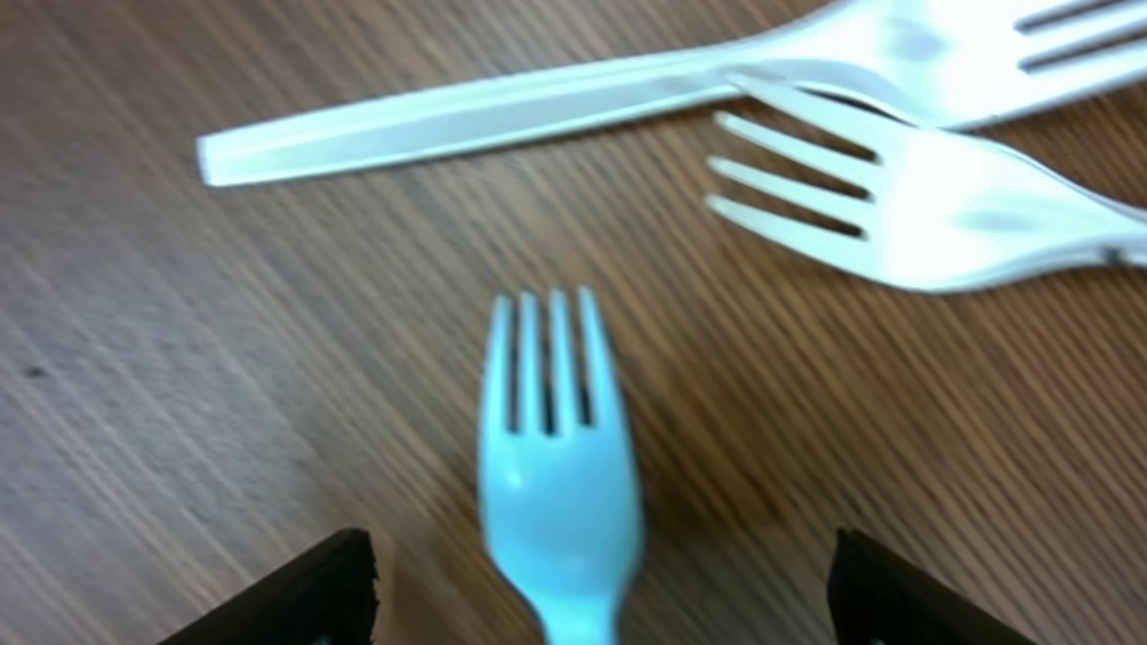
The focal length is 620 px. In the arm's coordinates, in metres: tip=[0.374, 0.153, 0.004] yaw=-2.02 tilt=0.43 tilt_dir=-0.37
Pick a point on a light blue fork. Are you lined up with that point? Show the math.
Light blue fork: at (560, 494)
Going straight down, the gripper lands at: (600, 545)
Gap right in the image: about -0.007 m
Gap up in the image: about 0.008 m
Image right, in the arm's axes = (cos(yaw), sin(yaw)) = (cos(-2.02), sin(-2.02)) = (-0.434, -0.901)
Image up, in the arm's axes = (-sin(yaw), cos(yaw)) = (0.901, -0.434)
Move = gap right * image right + gap up * image up = -0.007 * (-0.434, -0.901) + 0.008 * (0.901, -0.434) = (0.010, 0.003) m
Goal = tip + move = (0.374, 0.153) + (0.010, 0.003) = (0.384, 0.156) m
Length of the move = sqrt(0.010^2 + 0.003^2) = 0.010 m
Lined up (within 0.02 m)? 0.010 < 0.02, so yes
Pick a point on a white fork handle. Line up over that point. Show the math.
White fork handle: at (494, 112)
Going straight down, the gripper lands at: (600, 545)
Gap right in the image: about -0.021 m
Gap up in the image: about 0.073 m
Image right, in the arm's axes = (cos(yaw), sin(yaw)) = (cos(-2.02), sin(-2.02)) = (-0.434, -0.901)
Image up, in the arm's axes = (-sin(yaw), cos(yaw)) = (0.901, -0.434)
Move = gap right * image right + gap up * image up = -0.021 * (-0.434, -0.901) + 0.073 * (0.901, -0.434) = (0.075, -0.013) m
Goal = tip + move = (0.374, 0.153) + (0.075, -0.013) = (0.449, 0.140) m
Length of the move = sqrt(0.075^2 + (-0.013)^2) = 0.076 m
Lined up to begin with (within 0.02 m)? 0.076 >= 0.02, so no
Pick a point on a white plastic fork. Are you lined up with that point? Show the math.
White plastic fork: at (972, 220)
Going straight down, the gripper lands at: (600, 545)
Gap right in the image: about 0.061 m
Gap up in the image: about 0.054 m
Image right, in the arm's axes = (cos(yaw), sin(yaw)) = (cos(-2.02), sin(-2.02)) = (-0.434, -0.901)
Image up, in the arm's axes = (-sin(yaw), cos(yaw)) = (0.901, -0.434)
Move = gap right * image right + gap up * image up = 0.061 * (-0.434, -0.901) + 0.054 * (0.901, -0.434) = (0.022, -0.078) m
Goal = tip + move = (0.374, 0.153) + (0.022, -0.078) = (0.396, 0.075) m
Length of the move = sqrt(0.022^2 + (-0.078)^2) = 0.081 m
Lined up (within 0.02 m)? 0.081 >= 0.02, so no
